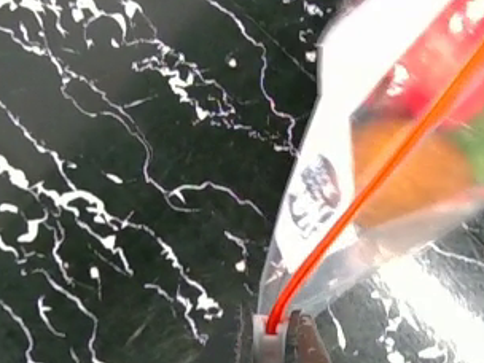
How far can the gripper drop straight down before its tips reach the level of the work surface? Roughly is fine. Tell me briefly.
The fingertips are 9 inches off the work surface.
